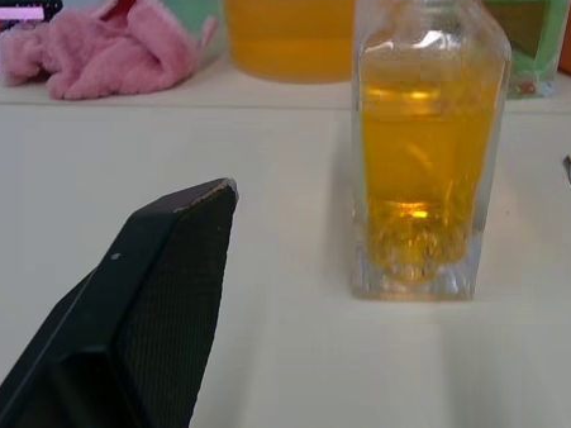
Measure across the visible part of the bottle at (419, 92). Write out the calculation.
Physical span ≈ 5.6 cm
Edge pixels: (352, 91), (505, 95)
Apparent span = √((505 - 352)² + (95 - 91)²) = 153 px
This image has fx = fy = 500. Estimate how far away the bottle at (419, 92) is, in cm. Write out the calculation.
Depth = focal length · physical span / apparent span = 500 · 5.6 / 153 = 18.3 cm
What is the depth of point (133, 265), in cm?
6.6
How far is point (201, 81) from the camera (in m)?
0.429
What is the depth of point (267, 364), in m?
0.182
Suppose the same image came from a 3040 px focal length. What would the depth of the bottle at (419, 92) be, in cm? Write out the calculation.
Depth = focal length · physical span / apparent span = 3040 · 5.6 / 153 = 111.3 cm
